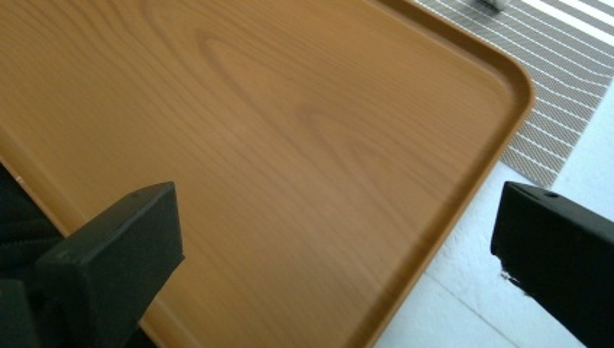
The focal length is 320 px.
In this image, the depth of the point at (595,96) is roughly 22 cm.
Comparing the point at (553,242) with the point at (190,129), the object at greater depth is the point at (190,129).
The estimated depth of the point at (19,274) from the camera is 15 cm.
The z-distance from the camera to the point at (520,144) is 20 cm.
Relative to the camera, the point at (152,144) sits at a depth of 19 cm.
